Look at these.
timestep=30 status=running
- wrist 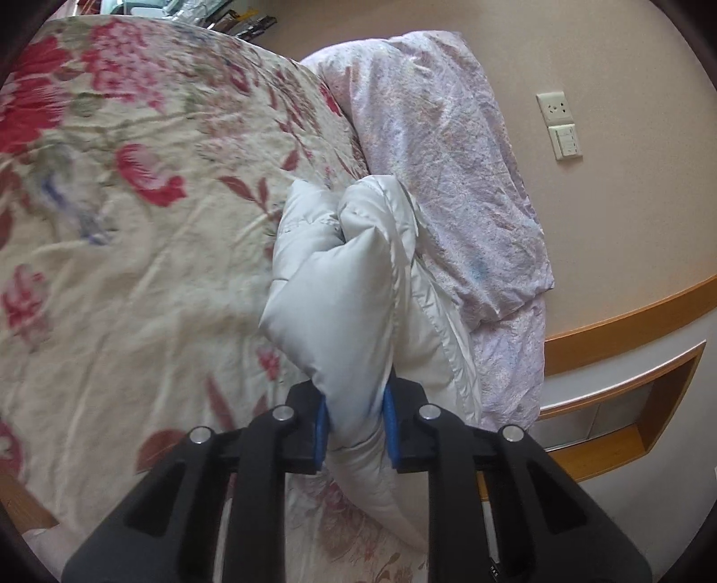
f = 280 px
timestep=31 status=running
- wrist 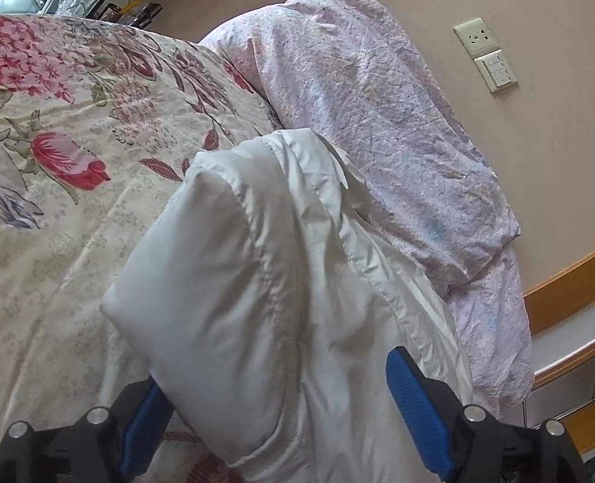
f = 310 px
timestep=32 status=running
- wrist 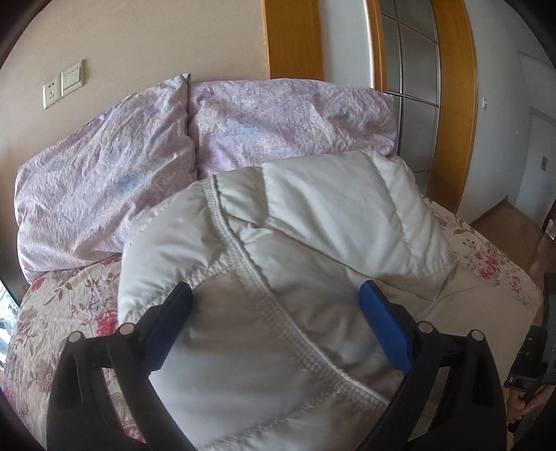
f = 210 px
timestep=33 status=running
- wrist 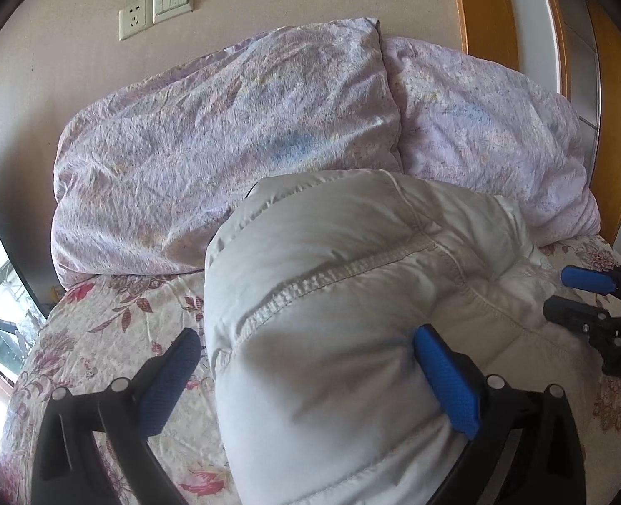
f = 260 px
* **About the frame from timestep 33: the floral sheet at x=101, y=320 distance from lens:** 24.9 centimetres.
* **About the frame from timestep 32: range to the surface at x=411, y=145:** 110.1 centimetres.
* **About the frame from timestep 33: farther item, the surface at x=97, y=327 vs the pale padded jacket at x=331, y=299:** The surface at x=97, y=327.
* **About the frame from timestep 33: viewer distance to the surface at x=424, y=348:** 9.9 centimetres.
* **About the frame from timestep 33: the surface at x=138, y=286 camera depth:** 30.1 centimetres.
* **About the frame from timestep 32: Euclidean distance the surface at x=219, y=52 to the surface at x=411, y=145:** 124.0 centimetres.
